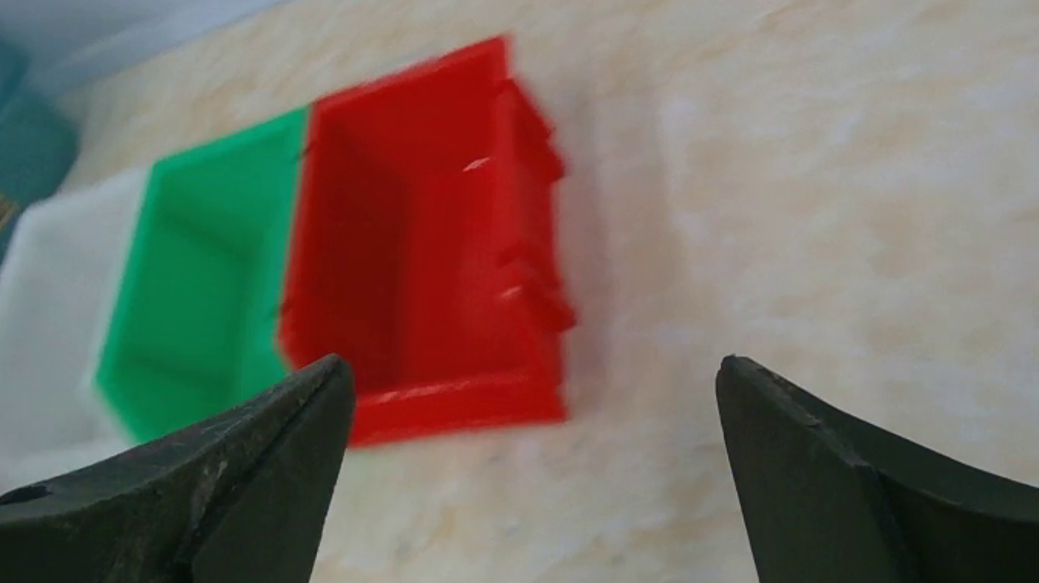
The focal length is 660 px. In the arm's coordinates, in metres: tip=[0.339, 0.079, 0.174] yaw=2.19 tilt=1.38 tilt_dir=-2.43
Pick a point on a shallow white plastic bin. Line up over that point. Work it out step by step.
Shallow white plastic bin: at (29, 420)
Spot straight below the gripper: (694, 487)
Error right in the image ≈ -0.397 m
Error up in the image ≈ 0.057 m
Image right, in the arm's axes = (cos(yaw), sin(yaw)) = (cos(2.19), sin(2.19)) = (-0.580, 0.814)
Image up, in the arm's axes = (-sin(yaw), cos(yaw)) = (-0.814, -0.580)
Move = error right * image right + error up * image up = -0.397 * (-0.580, 0.814) + 0.057 * (-0.814, -0.580) = (0.184, -0.356) m
Goal = tip + move = (0.339, 0.079) + (0.184, -0.356) = (0.523, -0.277) m
Length of the move = sqrt(0.184^2 + (-0.356)^2) = 0.401 m
Lined up before the move (within 0.02 m)? 0.401 >= 0.02, so no
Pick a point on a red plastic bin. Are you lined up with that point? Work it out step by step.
Red plastic bin: at (423, 277)
Spot straight below the gripper: (694, 487)
Error right in the image ≈ -0.143 m
Error up in the image ≈ 0.124 m
Image right, in the arm's axes = (cos(yaw), sin(yaw)) = (cos(2.19), sin(2.19)) = (-0.580, 0.814)
Image up, in the arm's axes = (-sin(yaw), cos(yaw)) = (-0.814, -0.580)
Move = error right * image right + error up * image up = -0.143 * (-0.580, 0.814) + 0.124 * (-0.814, -0.580) = (-0.018, -0.188) m
Goal = tip + move = (0.339, 0.079) + (-0.018, -0.188) = (0.321, -0.109) m
Length of the move = sqrt((-0.018)^2 + (-0.188)^2) = 0.189 m
Lined up (within 0.02 m)? 0.189 >= 0.02, so no
